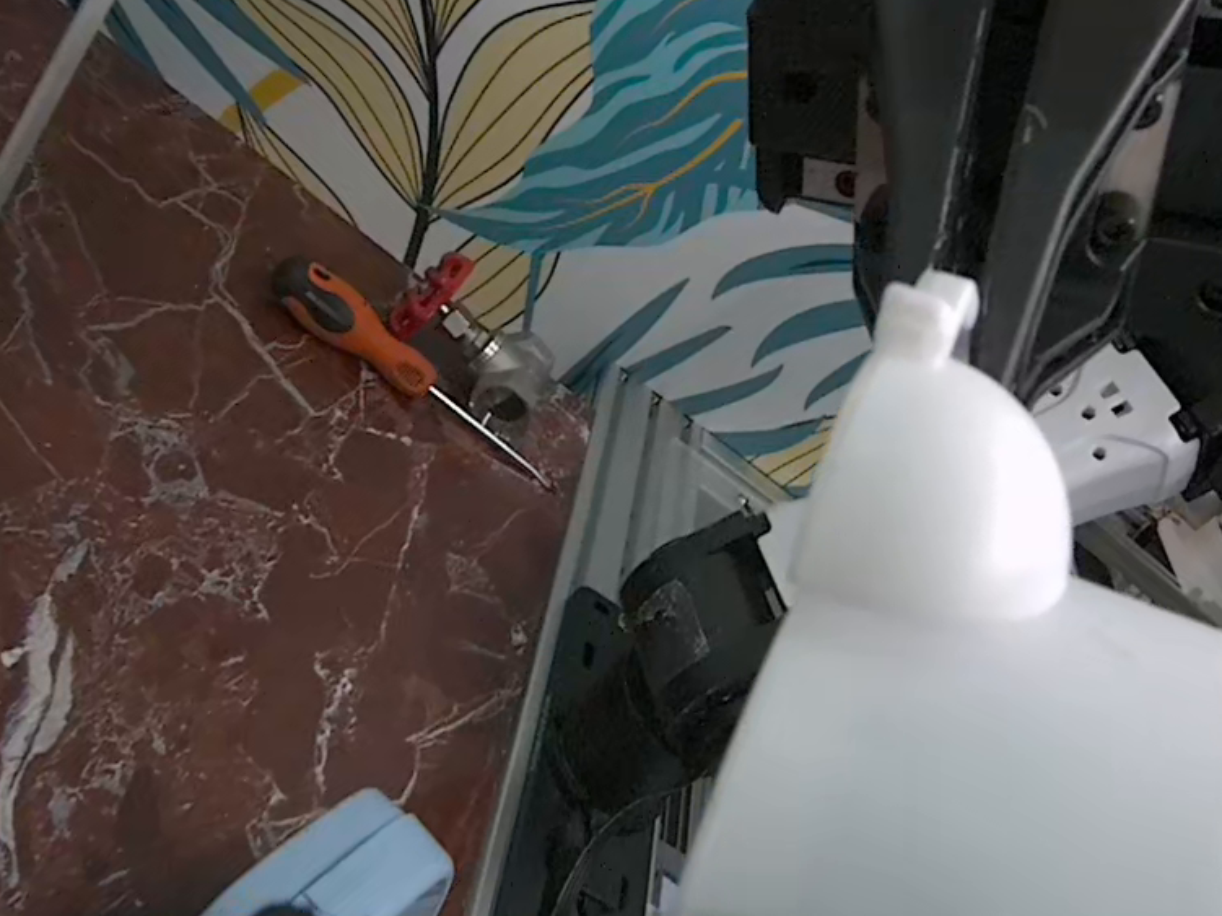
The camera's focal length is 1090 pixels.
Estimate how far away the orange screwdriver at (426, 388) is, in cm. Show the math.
Real span: about 19.5 cm
Edges: (278, 265), (547, 489)
Span in pixels = sqrt((547 - 278)^2 + (489 - 265)^2) = 350 px
Distance from the camera = focal length * real span / span in pixels = 1090 * 19.5 / 350 = 60.7 cm
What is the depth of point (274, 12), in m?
0.69
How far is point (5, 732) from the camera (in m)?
0.38
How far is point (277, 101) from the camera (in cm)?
72.1
